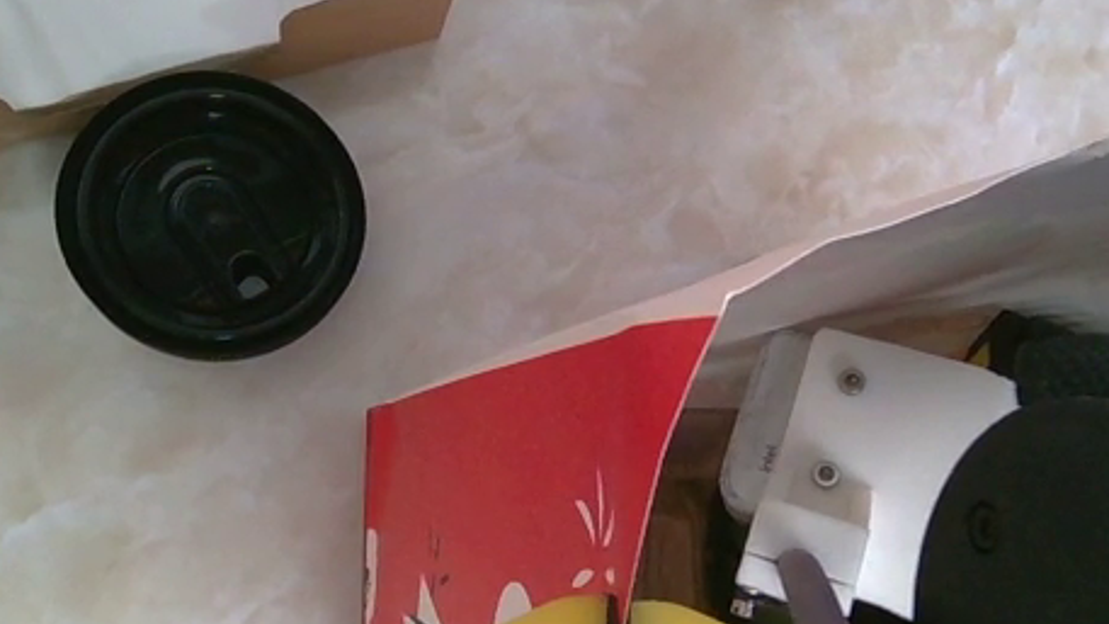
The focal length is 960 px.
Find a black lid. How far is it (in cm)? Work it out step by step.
Position in the image: (209, 200)
Edge pixels: (104, 108), (317, 321)
Size in the image = √((317 − 104)² + (321 − 108)²) = 301 px
Real size ≈ 9.0 cm
Distance from the camera = focal length × real size / size in the image = 960 × 9.0 / 301 = 28.7 cm
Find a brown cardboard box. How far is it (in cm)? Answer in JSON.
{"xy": [382, 18], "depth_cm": 32.2}
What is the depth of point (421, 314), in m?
0.346
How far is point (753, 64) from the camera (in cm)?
40.3
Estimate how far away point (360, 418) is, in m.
0.334
